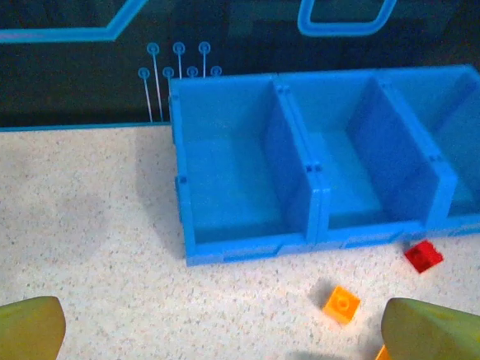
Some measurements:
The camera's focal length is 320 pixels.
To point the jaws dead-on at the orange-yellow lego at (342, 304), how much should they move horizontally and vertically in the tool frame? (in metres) The gripper should go 0.142 metres right and 0.209 metres down.
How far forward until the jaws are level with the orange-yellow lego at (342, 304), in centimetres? 21.2 centimetres along the approach axis.
